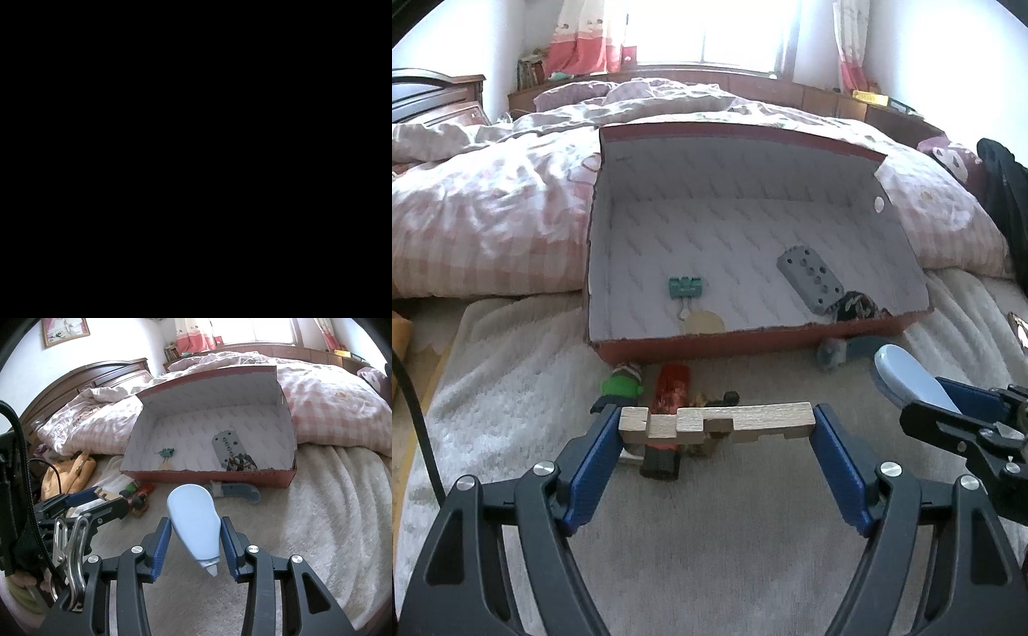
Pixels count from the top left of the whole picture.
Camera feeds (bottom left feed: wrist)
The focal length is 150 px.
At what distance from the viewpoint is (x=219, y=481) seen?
0.195 m

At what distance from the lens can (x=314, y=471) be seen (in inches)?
6.89

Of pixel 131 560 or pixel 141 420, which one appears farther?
pixel 141 420

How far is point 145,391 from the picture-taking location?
25.0 centimetres

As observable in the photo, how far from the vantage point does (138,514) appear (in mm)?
214

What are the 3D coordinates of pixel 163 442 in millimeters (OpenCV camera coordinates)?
(-67, -82, 296)

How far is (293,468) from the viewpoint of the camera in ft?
0.459

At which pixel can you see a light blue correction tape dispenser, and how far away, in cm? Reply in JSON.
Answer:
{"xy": [194, 515], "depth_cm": 11.7}

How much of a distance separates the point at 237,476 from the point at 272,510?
61mm

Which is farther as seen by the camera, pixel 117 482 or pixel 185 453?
pixel 117 482

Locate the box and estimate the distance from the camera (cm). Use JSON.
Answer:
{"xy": [208, 476], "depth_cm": 19.1}

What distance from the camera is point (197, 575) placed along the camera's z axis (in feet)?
0.449

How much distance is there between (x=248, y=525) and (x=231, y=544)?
0.294ft

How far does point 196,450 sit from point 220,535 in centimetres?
17.5

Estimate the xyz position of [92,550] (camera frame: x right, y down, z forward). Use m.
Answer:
(-0.174, 0.116, 0.191)

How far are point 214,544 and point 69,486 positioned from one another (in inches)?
17.96

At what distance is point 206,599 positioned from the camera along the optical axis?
0.379ft

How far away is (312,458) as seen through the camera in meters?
0.191

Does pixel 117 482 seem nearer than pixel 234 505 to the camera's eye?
No
